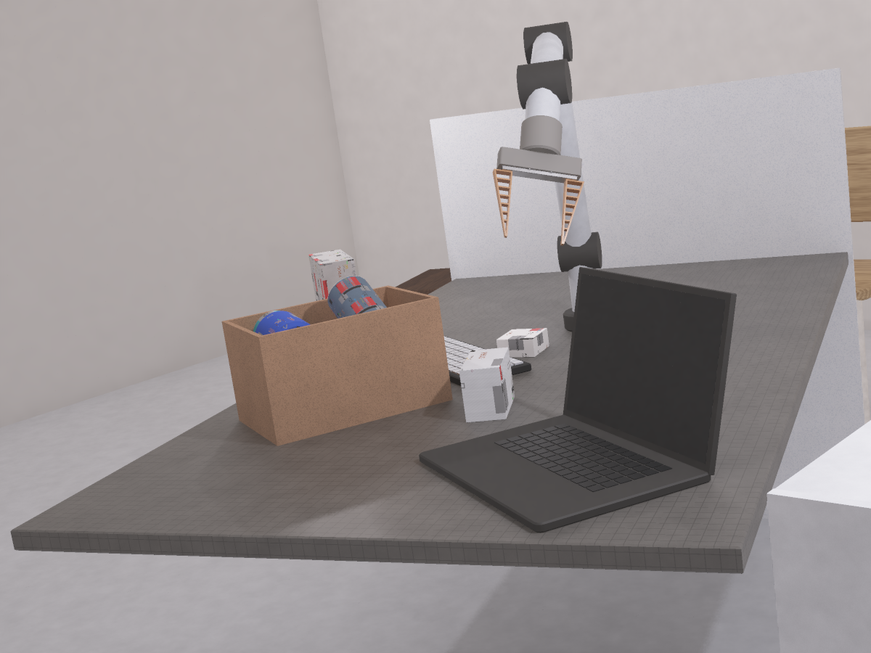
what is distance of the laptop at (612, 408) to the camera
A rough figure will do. 162 cm.
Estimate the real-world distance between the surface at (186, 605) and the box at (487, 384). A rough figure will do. 144 cm.
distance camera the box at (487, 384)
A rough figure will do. 179 cm.
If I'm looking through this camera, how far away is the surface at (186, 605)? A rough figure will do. 291 cm.
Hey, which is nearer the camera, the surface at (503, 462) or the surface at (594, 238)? The surface at (503, 462).
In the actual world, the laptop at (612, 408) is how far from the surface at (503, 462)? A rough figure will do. 17 cm.
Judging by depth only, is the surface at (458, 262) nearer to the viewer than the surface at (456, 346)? No.
